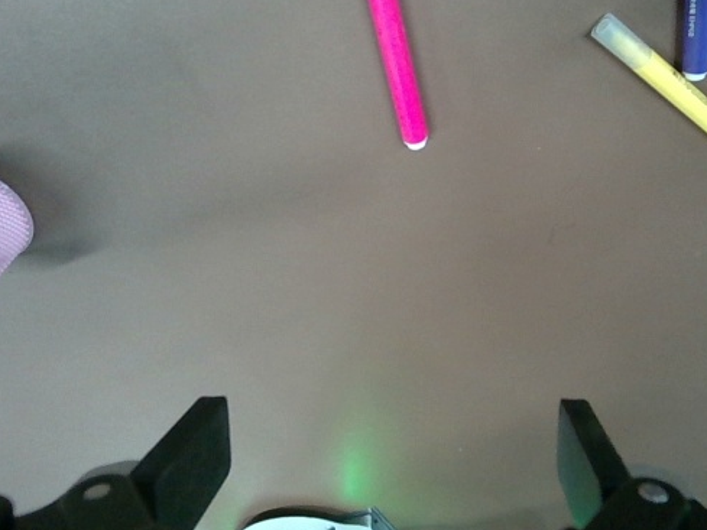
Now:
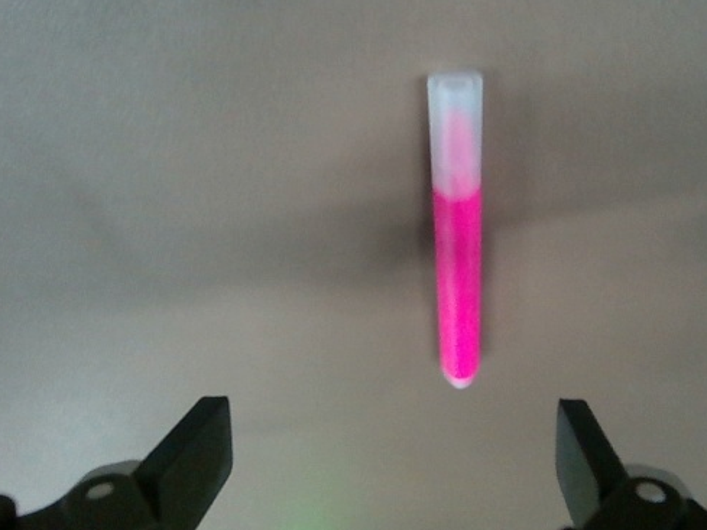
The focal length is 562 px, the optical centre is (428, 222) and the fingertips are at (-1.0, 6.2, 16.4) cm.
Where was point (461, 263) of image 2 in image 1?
[394, 40]
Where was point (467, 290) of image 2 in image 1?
[403, 61]
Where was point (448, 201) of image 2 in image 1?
out of view
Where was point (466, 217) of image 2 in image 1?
[389, 4]
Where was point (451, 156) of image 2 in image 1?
out of view
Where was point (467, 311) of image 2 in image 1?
[407, 79]
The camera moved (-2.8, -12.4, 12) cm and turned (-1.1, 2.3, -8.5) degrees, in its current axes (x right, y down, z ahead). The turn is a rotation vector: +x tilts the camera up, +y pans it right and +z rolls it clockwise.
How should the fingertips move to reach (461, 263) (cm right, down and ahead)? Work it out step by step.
Match in image 1: (394, 40)
Lens distortion: small
Without the rotation = (394, 40) rotated by (1.1, -2.3, 8.5) degrees = (399, 23)
Disparity in y = 23 - 263 = -240 px
Pixels from centre = 23 - 222 = -199 px
Depth = (focal length * move down - pixels from centre * move ahead) / disparity = (562 * (-12.4) - (-199) * 12) / (-240) = (-6968.8 - (-2388)) / (-240) = -4580.8 / (-240) = 19.1 cm
Right of the camera = (x - centre x) * depth / focal length = (461 - 428) * 19.1 / 562 = 1.1 cm
Down from the camera = (y - centre y) * depth / focal length = (263 - 222) * 19.1 / 562 = 1.4 cm
Offset = (right, down, depth) - fingertips = (1.1, 1.4, 19.1) - (-1.0, 6.2, 16.4) = (2.1, -4.8, 2.7) cm
Between the fingers? no
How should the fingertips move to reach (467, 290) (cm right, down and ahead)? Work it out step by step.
Match in image 1: (403, 61)
Lens distortion: small
Without the rotation = (403, 61) rotated by (1.1, -2.3, 8.5) degrees = (405, 45)
Disparity in y = 45 - 290 = -245 px
Pixels from centre = 45 - 222 = -177 px
Depth = (focal length * move down - pixels from centre * move ahead) / disparity = (562 * (-12.4) - (-177) * 12) / (-245) = (-6968.8 - (-2124)) / (-245) = -4844.8 / (-245) = 19.8 cm
Right of the camera = (x - centre x) * depth / focal length = (467 - 428) * 19.8 / 562 = 1.4 cm
Down from the camera = (y - centre y) * depth / focal length = (290 - 222) * 19.8 / 562 = 2.4 cm
Offset = (right, down, depth) - fingertips = (1.4, 2.4, 19.8) - (-1.0, 6.2, 16.4) = (2.4, -3.8, 3.4) cm
Between the fingers? no
